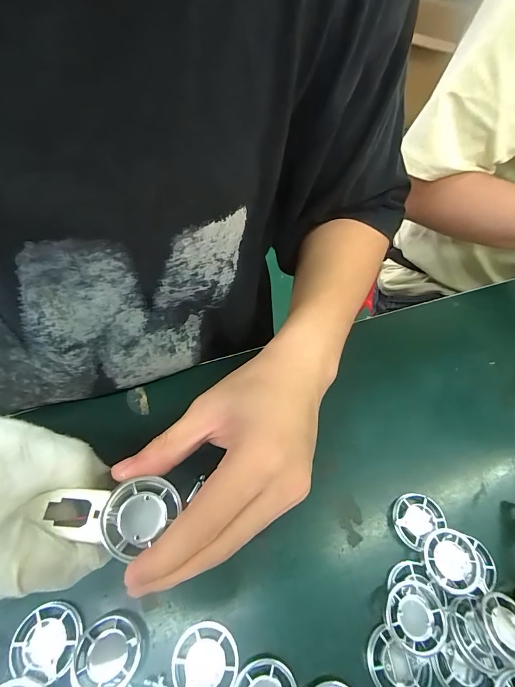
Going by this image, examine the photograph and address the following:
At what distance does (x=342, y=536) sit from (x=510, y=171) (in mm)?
474

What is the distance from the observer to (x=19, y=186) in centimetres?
16.1

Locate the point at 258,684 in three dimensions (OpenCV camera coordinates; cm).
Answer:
(0.1, 20.2, 21.0)

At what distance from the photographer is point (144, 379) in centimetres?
29.9

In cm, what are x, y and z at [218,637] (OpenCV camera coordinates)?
(-2.4, 18.2, 22.1)

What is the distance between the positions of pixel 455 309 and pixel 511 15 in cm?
27.0

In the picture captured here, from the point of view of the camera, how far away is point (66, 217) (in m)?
0.180

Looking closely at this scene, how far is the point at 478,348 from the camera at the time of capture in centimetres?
37.4

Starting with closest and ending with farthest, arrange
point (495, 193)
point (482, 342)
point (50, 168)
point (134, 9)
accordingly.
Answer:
point (134, 9) → point (50, 168) → point (482, 342) → point (495, 193)

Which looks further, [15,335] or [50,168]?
[15,335]

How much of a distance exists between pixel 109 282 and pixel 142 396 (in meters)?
0.114

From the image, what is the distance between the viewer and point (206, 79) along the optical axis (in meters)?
0.166

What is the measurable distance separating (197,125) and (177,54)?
0.028 meters

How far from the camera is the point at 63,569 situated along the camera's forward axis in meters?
0.159

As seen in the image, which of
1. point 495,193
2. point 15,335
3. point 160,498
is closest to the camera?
point 160,498

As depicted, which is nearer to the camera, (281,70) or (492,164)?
(281,70)

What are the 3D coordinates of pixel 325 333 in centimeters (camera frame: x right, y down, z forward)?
(4.8, -0.7, 25.0)

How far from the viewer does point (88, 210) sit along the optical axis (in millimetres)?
182

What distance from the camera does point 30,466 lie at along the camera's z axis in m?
0.166

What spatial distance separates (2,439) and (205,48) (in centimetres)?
20.2

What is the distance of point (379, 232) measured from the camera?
12.83 inches

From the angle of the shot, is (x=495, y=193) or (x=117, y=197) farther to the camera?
(x=495, y=193)

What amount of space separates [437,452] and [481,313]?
200 mm
